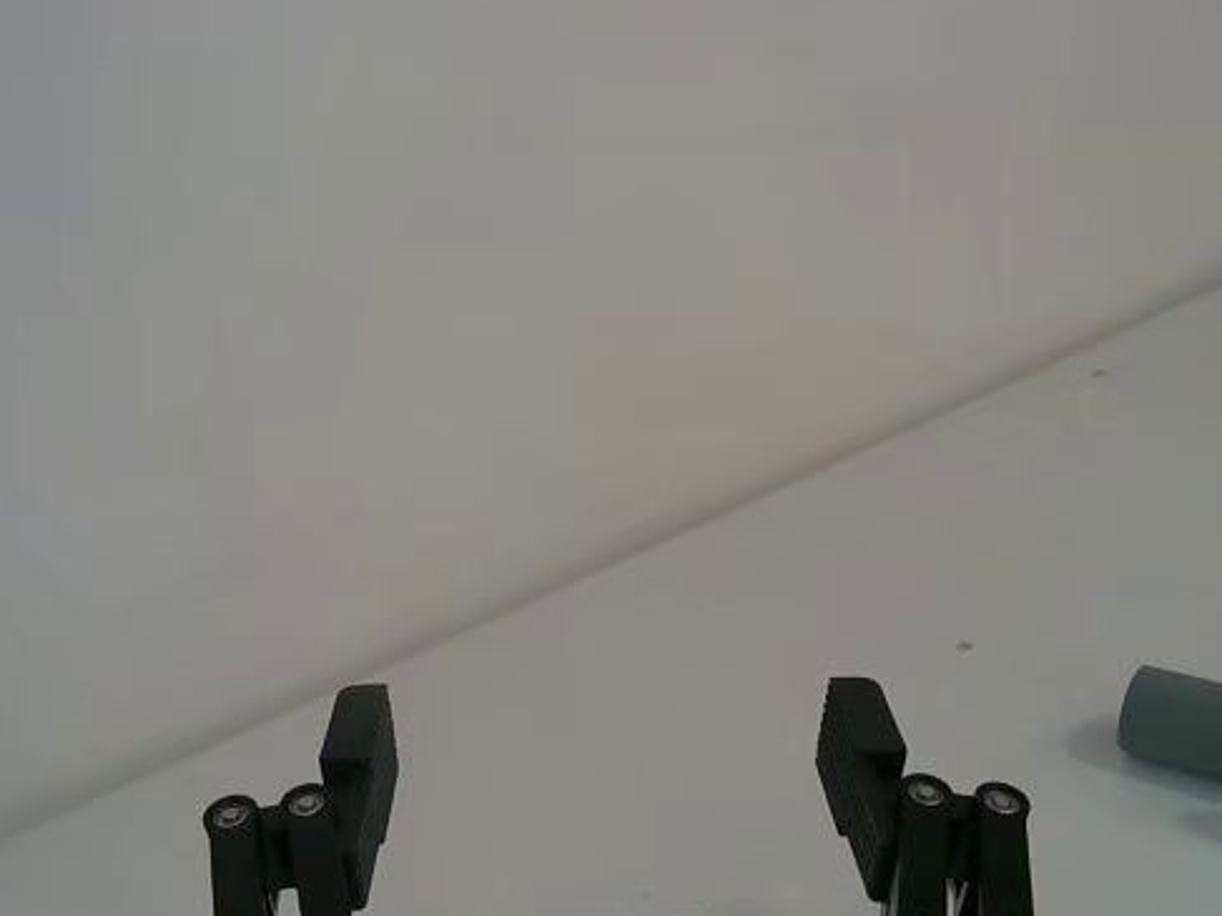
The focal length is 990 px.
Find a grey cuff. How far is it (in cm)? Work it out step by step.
Location: (1200, 721)
Opposite edges: (1188, 769), (1210, 681)
Apparent span = √((1210 − 1188)² + (769 − 681)²) = 91 px
Actual span ≈ 2.6 cm
Distance = focal length × actual span ÷ apparent span = 990 × 2.6 ÷ 91 = 28.3 cm
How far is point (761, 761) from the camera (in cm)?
34.6
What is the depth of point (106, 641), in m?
0.421
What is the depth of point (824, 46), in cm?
43.2
